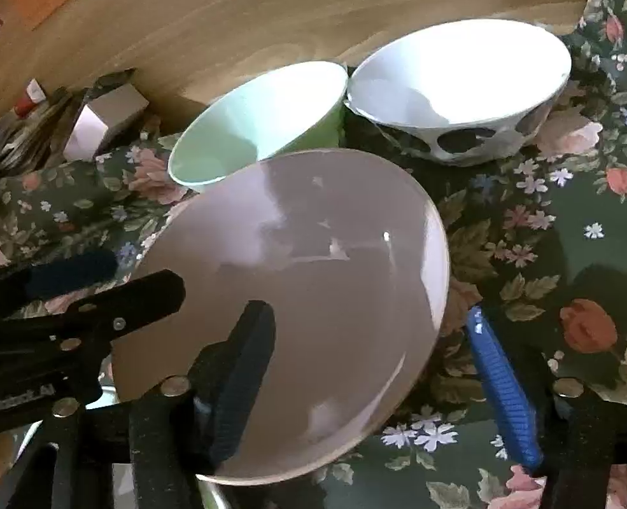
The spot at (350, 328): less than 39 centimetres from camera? Yes
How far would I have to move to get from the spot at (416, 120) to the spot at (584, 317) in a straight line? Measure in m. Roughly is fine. Approximately 0.18 metres.
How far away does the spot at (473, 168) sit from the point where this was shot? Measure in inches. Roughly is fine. That's 8 inches.
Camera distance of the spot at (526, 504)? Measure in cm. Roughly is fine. I'd estimate 11 centimetres.
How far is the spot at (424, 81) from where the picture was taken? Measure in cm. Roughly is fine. Close to 26 centimetres.
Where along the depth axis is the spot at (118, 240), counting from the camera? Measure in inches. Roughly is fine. Looks like 13 inches.
